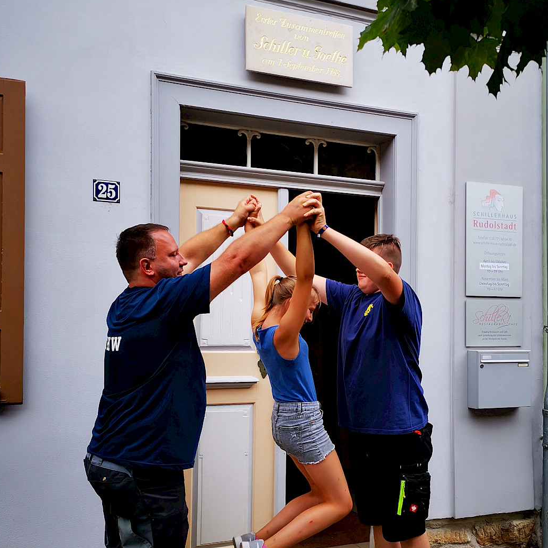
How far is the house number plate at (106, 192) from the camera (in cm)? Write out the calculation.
Endpoints: (92, 191), (120, 191)
True size ≈ 15.9 cm
Apparent size = 120 - 92 = 28 px
Focal length ≈ 620 px
Distance from the camera = focal length · true size / apparent size = 620 · 15.9 / 28 = 352.1 cm
